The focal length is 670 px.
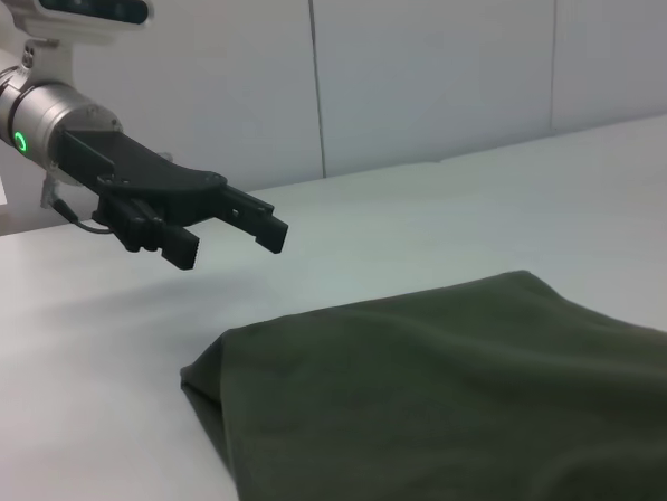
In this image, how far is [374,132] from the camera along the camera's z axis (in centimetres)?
95.6

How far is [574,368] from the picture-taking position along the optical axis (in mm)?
398

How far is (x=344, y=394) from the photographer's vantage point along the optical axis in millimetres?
386

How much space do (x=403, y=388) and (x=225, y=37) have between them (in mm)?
593

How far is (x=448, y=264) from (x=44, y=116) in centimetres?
33.3

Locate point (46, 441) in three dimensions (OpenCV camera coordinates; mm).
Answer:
(-161, 107, 384)

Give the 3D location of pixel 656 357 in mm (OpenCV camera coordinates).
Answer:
(191, 63, 402)

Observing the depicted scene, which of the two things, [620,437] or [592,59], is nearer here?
[620,437]

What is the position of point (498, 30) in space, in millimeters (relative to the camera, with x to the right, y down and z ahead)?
(238, -317, 982)

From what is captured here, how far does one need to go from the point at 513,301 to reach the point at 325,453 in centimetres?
21.4

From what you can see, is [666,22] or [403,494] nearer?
[403,494]

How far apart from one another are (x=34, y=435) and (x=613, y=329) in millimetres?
361

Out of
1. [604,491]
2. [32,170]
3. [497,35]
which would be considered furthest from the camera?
[497,35]

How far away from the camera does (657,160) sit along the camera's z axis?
0.871 metres

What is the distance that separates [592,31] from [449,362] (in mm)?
816

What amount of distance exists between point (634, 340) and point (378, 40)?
61.3cm

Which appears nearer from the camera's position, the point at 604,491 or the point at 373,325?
the point at 604,491

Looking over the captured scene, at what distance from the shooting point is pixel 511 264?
57.0cm

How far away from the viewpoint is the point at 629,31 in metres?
1.071

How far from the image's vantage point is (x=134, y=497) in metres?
0.332

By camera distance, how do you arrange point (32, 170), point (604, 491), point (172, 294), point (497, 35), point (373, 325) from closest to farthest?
point (604, 491) < point (373, 325) < point (172, 294) < point (32, 170) < point (497, 35)

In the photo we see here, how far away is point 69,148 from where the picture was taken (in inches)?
18.29

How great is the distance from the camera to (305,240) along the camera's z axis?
2.221 ft
